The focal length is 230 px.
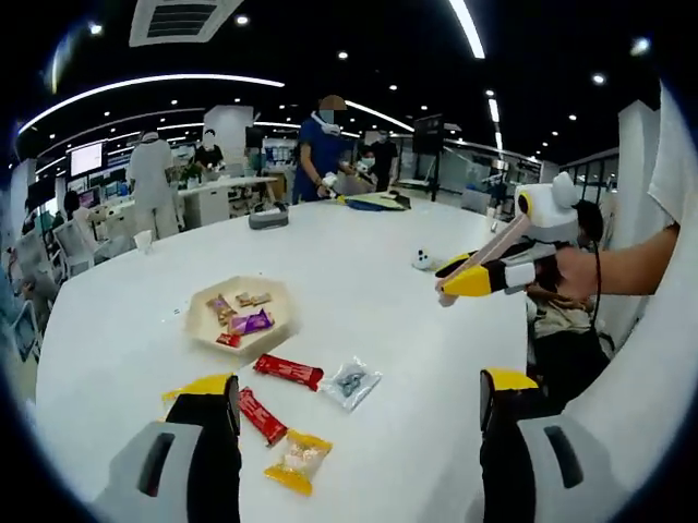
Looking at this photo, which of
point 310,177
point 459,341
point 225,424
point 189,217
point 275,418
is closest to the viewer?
point 225,424

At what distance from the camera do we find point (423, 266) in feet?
2.024

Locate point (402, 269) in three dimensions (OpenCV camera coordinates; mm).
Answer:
(129, 5, 616)

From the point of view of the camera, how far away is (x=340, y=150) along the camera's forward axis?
4.938ft

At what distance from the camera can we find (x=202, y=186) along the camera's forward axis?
235.7 centimetres

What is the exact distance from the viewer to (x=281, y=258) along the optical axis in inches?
24.55

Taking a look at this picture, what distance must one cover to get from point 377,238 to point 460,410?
0.669 m

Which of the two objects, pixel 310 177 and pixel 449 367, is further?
pixel 310 177

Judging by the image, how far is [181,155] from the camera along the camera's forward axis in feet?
12.909

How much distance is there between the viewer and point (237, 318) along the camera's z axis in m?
0.353

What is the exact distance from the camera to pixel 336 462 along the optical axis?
18.3 cm

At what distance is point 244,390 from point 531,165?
22.668 ft

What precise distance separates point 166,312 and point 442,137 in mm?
2064

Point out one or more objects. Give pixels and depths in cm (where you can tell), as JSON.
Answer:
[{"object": "red bar", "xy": [259, 416], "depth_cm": 21.0}, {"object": "clear packet", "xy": [351, 381]}, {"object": "yellow packet", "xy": [297, 459], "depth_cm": 16.8}, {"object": "hexagonal tray", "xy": [238, 319], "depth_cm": 35.0}, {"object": "white tabletop", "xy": [382, 316], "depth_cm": 43.0}]

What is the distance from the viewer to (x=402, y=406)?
256 mm

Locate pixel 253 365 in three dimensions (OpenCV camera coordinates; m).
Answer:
(-0.148, 0.143, 0.293)

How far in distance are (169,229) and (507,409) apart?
2480 mm

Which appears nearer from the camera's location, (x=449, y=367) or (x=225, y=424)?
(x=225, y=424)
